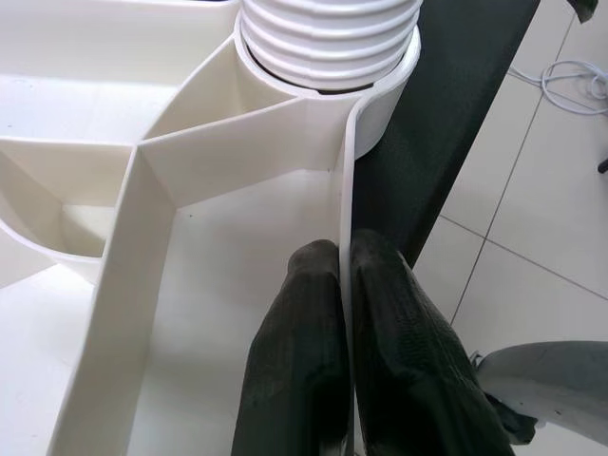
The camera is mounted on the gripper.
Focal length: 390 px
> Need to know the nearer one: the spot at (x=300, y=280) or the spot at (x=93, y=356).
The spot at (x=300, y=280).
> Find the depth of the spot at (x=89, y=344). Use inches. Don't use digits.
Four inches.
> Quick one: the spot at (x=507, y=176) nearer the lens than the spot at (x=38, y=322)? True or false?
False.
> how far apart the spot at (x=38, y=322) and the spot at (x=93, y=356)
Use inches. Don't use digits.
Three inches.
> Estimate the distance between the camera and the spot at (x=222, y=308). Use inches. Don't use digits.
Six inches.
